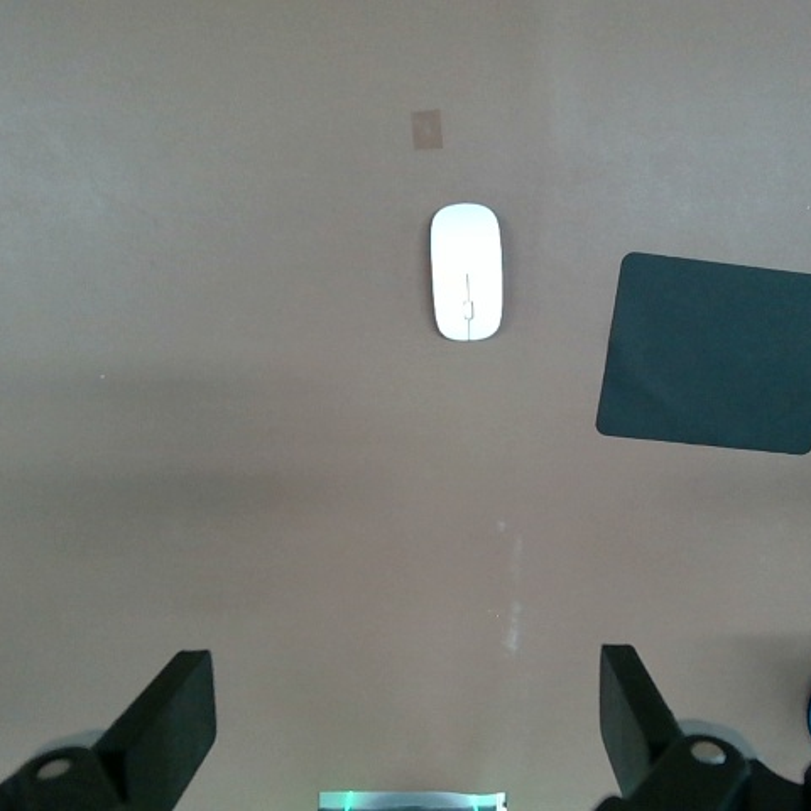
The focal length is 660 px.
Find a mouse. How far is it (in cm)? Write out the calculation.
Pixel: (467, 240)
Endpoints: (467, 203), (467, 340)
Size in pixels = 340 - 203 = 137 px
Physical size ≈ 11.3 cm
Depth = focal length * physical size / size in pixels = 660 * 11.3 / 137 = 54.4 cm
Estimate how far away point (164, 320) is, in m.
0.559
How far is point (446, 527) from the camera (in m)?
0.611
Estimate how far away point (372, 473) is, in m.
0.597
